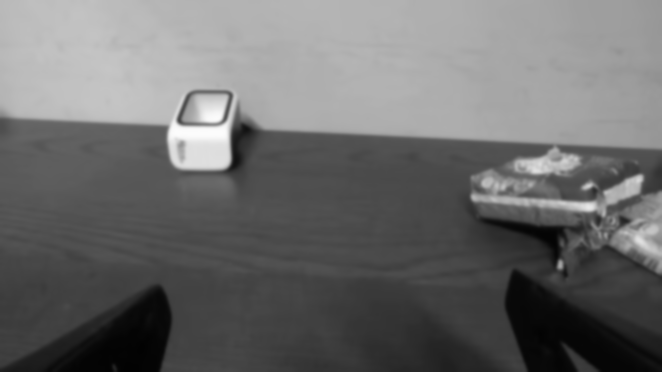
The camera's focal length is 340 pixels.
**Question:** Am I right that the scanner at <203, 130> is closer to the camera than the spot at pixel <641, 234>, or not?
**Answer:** no

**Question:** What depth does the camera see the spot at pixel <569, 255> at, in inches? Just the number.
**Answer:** 12.3

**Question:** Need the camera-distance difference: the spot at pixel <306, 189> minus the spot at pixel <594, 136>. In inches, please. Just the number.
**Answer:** -3.6

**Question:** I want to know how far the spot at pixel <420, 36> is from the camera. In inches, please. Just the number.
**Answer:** 19.3

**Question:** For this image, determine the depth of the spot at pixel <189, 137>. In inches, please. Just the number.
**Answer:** 17.4

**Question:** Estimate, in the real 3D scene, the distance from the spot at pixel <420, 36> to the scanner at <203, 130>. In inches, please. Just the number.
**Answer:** 13.3

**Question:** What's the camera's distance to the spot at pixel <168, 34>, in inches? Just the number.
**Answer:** 20.7

